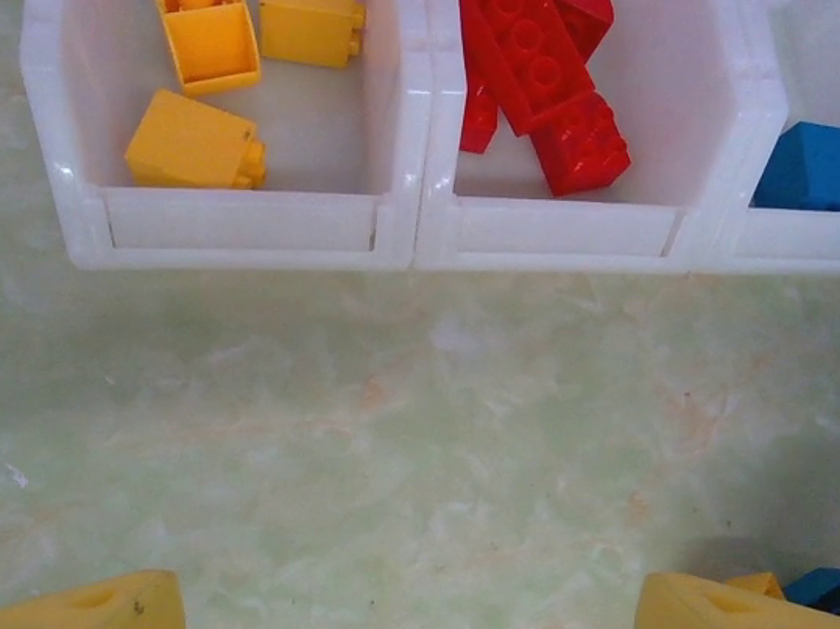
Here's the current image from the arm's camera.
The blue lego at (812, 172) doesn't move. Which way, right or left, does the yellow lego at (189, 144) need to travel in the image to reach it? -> right
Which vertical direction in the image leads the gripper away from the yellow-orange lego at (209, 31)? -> down
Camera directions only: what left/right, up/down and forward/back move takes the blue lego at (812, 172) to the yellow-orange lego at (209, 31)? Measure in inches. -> 10.2 inches to the left, 1.5 inches up, 1.7 inches back
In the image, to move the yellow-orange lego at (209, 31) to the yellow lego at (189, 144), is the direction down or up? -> down
